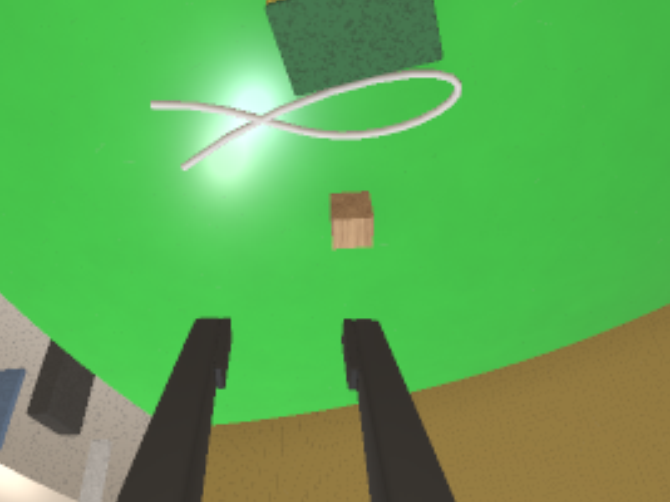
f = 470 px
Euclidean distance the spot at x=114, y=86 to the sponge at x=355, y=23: 7.2 inches
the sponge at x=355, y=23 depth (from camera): 9.9 inches
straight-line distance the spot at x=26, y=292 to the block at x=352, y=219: 15.7 inches
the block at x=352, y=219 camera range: 14.5 inches
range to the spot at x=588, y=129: 14.2 inches
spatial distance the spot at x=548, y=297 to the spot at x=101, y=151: 20.1 inches
